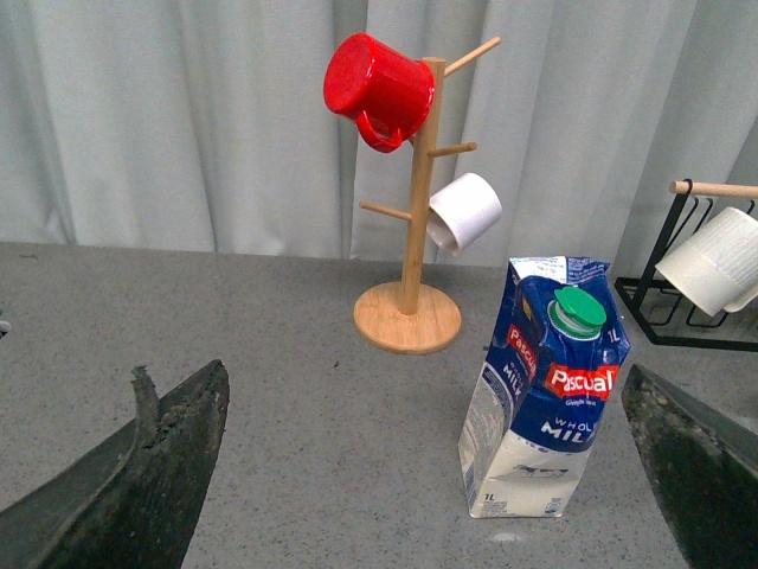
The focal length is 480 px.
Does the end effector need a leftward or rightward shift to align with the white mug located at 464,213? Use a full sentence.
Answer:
Relative to the end effector, the white mug located at 464,213 falls on the right.
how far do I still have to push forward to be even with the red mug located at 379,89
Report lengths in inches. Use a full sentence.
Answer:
Along the tool axis, the red mug located at 379,89 sits beyond the tool tip by 12.8in.
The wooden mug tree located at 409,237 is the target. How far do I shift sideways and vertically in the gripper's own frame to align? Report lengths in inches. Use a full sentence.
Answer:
The in-plane displacement from the gripper axis to the wooden mug tree located at 409,237 amounts to 1.0in to the right and 5.5in down.
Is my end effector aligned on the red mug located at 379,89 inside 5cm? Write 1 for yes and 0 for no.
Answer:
1
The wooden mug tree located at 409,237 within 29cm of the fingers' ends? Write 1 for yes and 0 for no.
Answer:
0
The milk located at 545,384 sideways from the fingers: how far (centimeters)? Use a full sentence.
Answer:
The arm's lateral step to align the jaws with the milk located at 545,384 is 8.9cm to the right.
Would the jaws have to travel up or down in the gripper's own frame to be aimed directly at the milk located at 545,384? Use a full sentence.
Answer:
To aim directly at the milk located at 545,384, the end effector must shift, in its own frame, down.
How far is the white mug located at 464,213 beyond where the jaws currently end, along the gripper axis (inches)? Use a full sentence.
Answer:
Looking down the gripper's axis, the fingertips are behind the white mug located at 464,213 by 15.3in.
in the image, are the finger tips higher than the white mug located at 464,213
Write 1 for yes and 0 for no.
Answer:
0.
